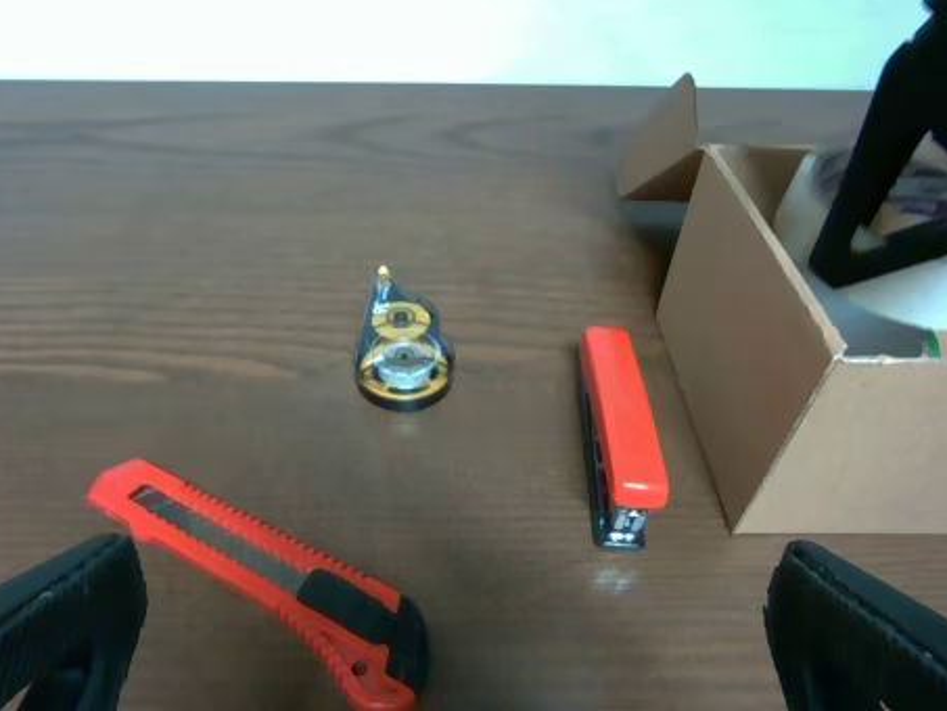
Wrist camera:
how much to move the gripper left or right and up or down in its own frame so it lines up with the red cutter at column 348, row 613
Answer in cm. left by 3.5 cm / down by 10.9 cm
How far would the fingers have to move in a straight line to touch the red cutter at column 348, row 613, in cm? 14.6 cm
